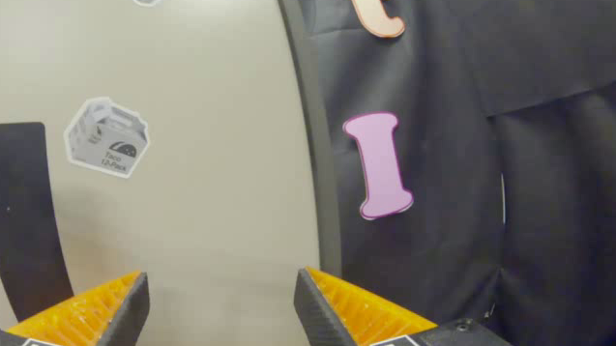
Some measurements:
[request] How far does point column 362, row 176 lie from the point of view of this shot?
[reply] Estimated at 79.9 cm.
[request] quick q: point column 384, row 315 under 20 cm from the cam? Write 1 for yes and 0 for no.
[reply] 1
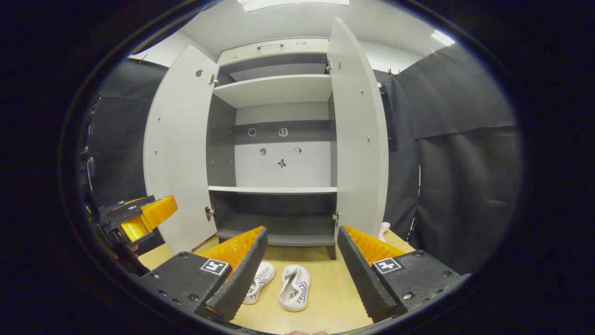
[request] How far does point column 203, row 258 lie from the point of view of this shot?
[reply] Estimated at 6.6 cm.
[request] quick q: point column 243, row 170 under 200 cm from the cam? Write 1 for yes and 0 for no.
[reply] 1
